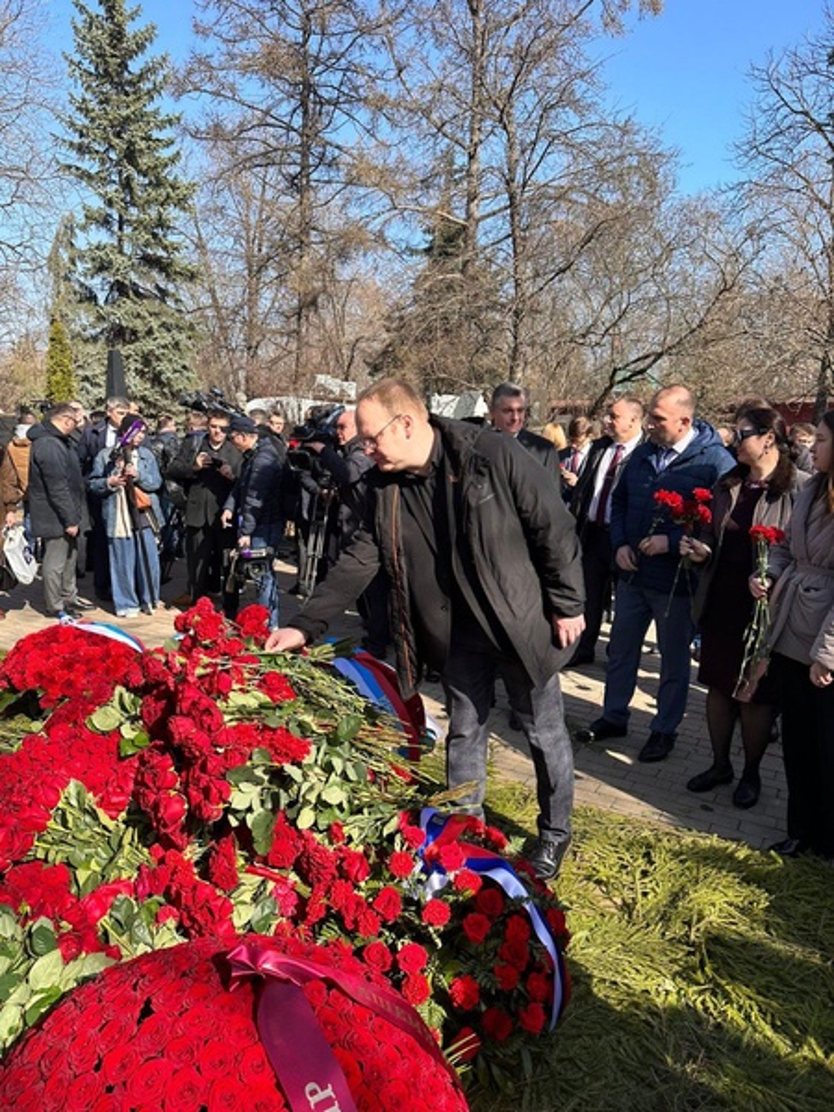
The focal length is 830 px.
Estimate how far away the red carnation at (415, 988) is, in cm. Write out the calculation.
Edges: (415, 972), (415, 1007)
Real span ≈ 9.5 cm
Apparent span = 1007 − 972 = 35 px
Depth = focal length × real span / apparent span = 830 × 9.5 / 35 = 225.3 cm
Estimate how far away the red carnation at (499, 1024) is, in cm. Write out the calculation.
Edges: (497, 1007), (497, 1041)
Real span ≈ 10.1 cm
Apparent span = 1041 − 1007 = 34 px
Depth = focal length × real span / apparent span = 830 × 10.1 / 34 = 246.6 cm
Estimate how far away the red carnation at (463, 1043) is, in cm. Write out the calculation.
Edges: (474, 1031), (449, 1059)
Real span ≈ 10.6 cm
Apparent span = √((474 − 449)² + (1059 − 1031)²) = 38 px
Depth = focal length × real span / apparent span = 830 × 10.6 / 38 = 231.5 cm
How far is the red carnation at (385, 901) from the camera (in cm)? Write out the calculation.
Edges: (387, 885), (387, 921)
Real span ≈ 10.2 cm
Apparent span = 921 − 885 = 36 px
Depth = focal length × real span / apparent span = 830 × 10.2 / 36 = 235.2 cm
